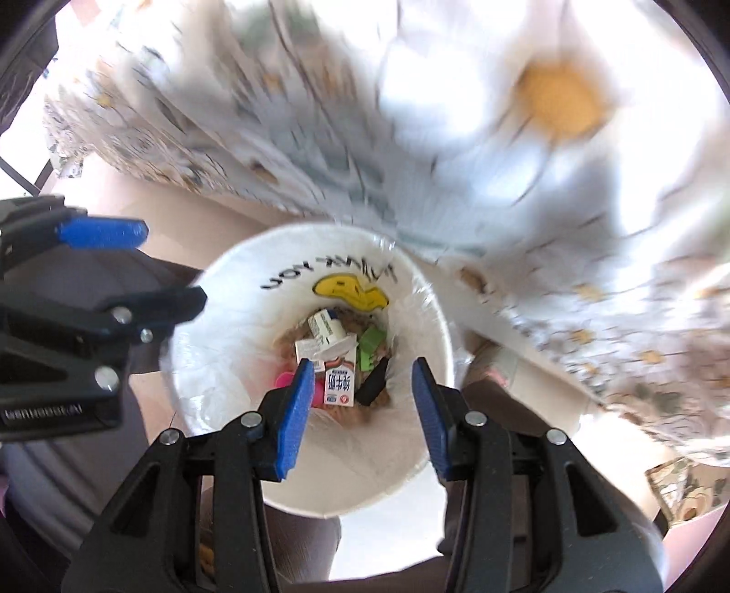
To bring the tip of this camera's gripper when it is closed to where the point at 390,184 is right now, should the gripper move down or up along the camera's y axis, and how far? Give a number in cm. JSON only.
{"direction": "up", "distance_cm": 8.2}

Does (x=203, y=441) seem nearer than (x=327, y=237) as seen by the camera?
Yes

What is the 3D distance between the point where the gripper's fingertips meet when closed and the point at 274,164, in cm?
12.0

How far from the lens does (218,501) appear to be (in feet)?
0.141

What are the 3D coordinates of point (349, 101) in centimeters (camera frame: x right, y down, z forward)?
(-0.4, -6.2, 7.2)

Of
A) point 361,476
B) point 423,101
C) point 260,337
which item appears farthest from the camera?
point 260,337

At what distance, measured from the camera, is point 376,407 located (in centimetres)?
40.7

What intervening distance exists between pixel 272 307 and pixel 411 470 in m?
0.266

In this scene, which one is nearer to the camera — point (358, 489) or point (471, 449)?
point (471, 449)

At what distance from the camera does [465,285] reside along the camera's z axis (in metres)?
0.201

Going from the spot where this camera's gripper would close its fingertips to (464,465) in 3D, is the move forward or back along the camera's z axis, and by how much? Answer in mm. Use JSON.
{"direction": "back", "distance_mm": 69}

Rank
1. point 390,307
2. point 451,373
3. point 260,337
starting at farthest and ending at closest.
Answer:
point 260,337
point 390,307
point 451,373

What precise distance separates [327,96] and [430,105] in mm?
35

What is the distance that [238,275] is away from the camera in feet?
0.871

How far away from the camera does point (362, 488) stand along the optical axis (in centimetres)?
20.0

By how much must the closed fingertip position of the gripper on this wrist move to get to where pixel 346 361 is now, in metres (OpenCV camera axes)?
(-0.025, 0.062, 0.303)

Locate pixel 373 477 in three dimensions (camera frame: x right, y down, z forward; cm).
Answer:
(1.0, 15.8, 21.1)

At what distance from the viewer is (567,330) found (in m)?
0.129

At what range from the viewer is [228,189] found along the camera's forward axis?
243 mm

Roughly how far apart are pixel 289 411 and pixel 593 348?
0.562 ft

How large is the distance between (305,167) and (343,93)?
56mm

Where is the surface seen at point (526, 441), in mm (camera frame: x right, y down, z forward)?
(50, 43, 66)

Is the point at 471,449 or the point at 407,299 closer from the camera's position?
the point at 471,449

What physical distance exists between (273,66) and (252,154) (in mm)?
73

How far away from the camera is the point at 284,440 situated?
0.232ft

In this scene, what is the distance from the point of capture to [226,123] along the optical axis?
107 millimetres

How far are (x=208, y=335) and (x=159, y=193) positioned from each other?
0.695m
